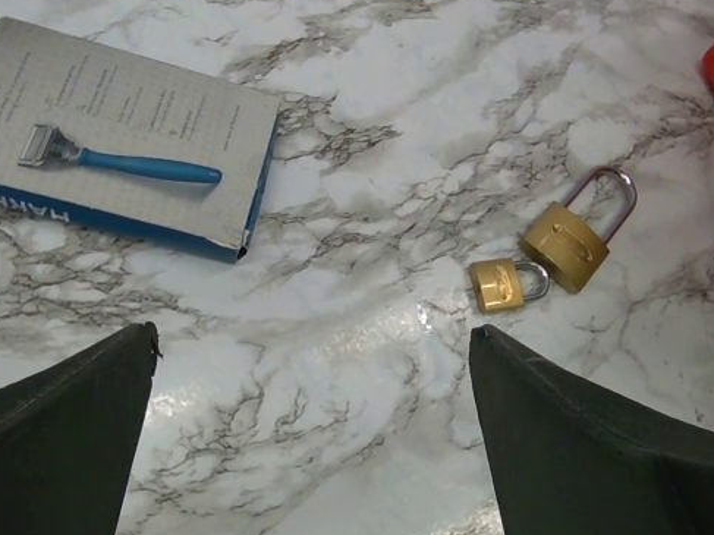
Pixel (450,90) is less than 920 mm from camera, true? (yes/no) yes
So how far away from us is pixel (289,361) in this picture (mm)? 368 mm
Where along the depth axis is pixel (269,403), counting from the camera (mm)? 357 mm
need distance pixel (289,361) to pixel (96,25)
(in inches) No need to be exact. 11 in
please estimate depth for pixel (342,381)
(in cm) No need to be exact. 37 cm
